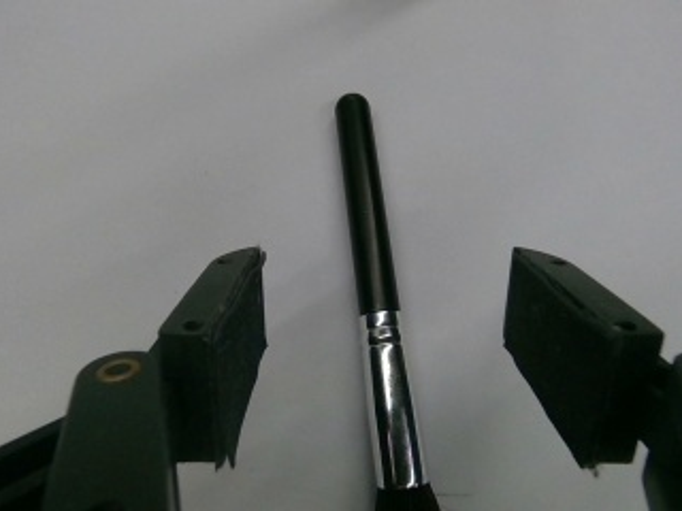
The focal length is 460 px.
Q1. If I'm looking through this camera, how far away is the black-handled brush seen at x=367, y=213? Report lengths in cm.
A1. 14.2 centimeters

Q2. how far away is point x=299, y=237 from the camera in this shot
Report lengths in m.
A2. 0.148 meters

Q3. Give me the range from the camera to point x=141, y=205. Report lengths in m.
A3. 0.152 meters

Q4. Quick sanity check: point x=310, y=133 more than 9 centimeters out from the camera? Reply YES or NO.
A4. YES

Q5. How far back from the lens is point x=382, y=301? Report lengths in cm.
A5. 13.4 centimeters

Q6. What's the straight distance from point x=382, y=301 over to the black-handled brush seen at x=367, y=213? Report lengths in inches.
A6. 1.1 inches

